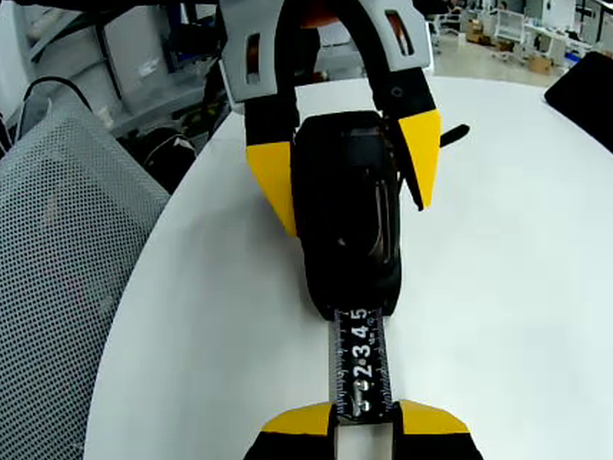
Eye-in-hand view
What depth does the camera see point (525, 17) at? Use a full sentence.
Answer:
The camera is separated from point (525, 17) by 248.0 cm.
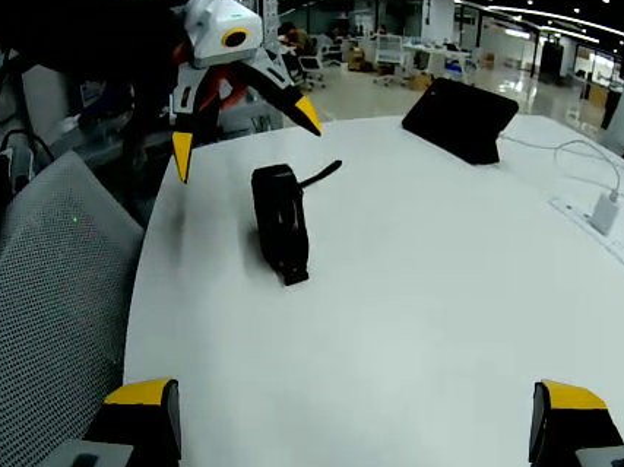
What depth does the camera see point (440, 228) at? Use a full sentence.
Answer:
The camera is separated from point (440, 228) by 33.3 cm.
